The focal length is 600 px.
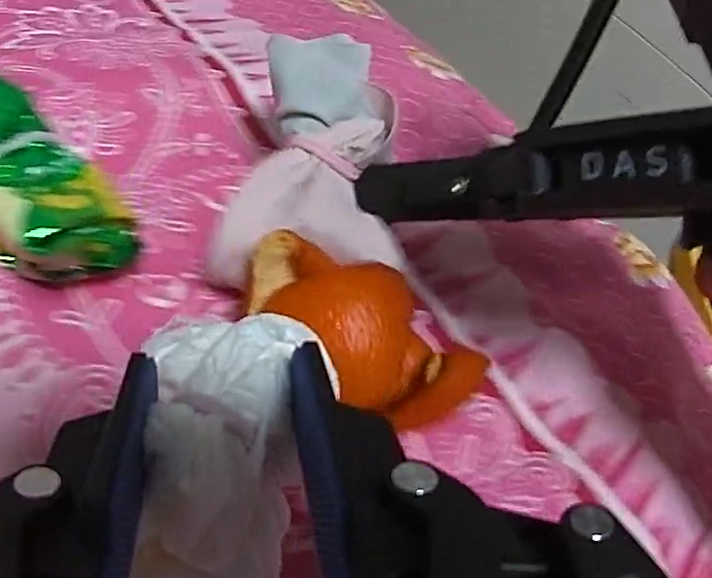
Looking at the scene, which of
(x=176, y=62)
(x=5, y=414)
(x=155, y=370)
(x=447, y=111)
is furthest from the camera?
(x=447, y=111)

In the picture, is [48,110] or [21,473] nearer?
[21,473]

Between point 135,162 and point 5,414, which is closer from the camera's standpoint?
point 5,414

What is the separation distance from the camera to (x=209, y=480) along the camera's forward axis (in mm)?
102

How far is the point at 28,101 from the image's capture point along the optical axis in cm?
16.1

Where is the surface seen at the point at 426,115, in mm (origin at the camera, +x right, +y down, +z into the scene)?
(38, -85, 290)

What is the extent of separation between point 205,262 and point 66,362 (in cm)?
5.3

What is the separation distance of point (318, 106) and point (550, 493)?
142 mm

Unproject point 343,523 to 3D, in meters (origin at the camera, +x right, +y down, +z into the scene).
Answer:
(-0.001, 0.032, 0.077)

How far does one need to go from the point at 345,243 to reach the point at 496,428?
7.4 centimetres

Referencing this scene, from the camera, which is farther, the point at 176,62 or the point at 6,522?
the point at 176,62

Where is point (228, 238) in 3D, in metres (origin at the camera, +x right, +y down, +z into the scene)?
(-0.037, -0.014, 0.169)

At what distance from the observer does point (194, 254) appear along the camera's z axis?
188 millimetres

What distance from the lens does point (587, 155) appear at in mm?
123

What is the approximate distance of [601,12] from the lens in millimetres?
873

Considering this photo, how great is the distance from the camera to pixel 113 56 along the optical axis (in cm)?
23.7

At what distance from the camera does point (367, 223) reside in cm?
18.6

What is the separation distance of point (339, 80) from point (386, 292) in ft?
0.268

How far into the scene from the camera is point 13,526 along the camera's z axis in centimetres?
6.3

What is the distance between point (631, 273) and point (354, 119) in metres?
0.163

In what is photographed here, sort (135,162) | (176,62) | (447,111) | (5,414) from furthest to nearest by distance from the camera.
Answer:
(447,111) → (176,62) → (135,162) → (5,414)

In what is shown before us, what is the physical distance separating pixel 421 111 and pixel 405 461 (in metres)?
0.231

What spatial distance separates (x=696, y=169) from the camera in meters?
0.108
